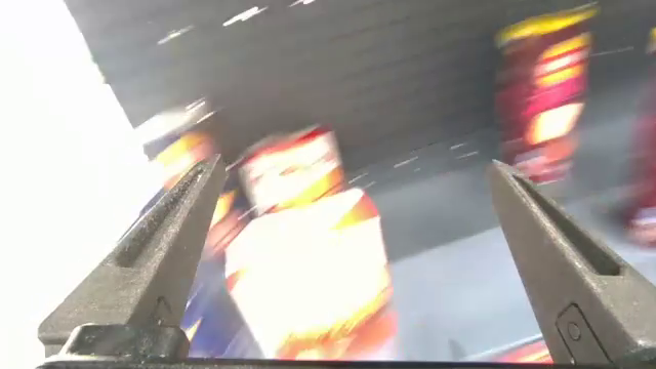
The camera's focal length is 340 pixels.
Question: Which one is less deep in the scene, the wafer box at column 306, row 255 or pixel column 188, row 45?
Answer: the wafer box at column 306, row 255

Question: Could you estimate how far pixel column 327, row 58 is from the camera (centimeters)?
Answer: about 31 centimeters

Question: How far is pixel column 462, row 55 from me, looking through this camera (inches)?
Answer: about 13 inches

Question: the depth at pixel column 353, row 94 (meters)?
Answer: about 0.34 meters

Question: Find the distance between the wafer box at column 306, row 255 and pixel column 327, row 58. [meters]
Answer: about 0.24 meters

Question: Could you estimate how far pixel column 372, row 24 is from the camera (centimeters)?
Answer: about 31 centimeters

